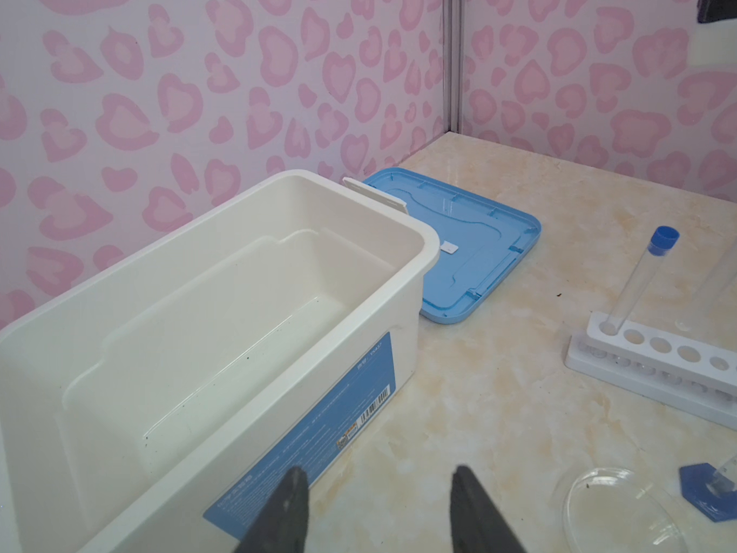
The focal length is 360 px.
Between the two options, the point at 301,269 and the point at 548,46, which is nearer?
the point at 301,269

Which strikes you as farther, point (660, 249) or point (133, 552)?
point (660, 249)

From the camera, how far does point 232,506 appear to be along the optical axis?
0.838ft

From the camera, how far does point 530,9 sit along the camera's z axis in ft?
2.143

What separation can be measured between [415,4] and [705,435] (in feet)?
2.443

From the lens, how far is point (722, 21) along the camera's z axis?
180mm

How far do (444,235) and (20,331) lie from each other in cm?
49.6

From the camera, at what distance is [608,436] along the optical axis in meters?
0.338

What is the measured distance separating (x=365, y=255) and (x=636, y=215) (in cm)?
44.4

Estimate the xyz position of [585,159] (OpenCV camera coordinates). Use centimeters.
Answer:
(43.3, -21.8, 71.5)

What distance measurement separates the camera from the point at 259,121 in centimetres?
56.2

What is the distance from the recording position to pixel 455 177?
27.39 inches

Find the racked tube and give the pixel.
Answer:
(636, 287)

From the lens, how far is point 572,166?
663 millimetres

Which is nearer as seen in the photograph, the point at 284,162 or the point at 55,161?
the point at 55,161

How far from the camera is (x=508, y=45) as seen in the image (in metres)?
0.709

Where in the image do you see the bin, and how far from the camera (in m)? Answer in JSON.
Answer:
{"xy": [95, 349], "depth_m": 0.351}

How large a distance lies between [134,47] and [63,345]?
0.325 m

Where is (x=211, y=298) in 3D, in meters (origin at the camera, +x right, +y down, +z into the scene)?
(-0.177, 0.024, 0.413)
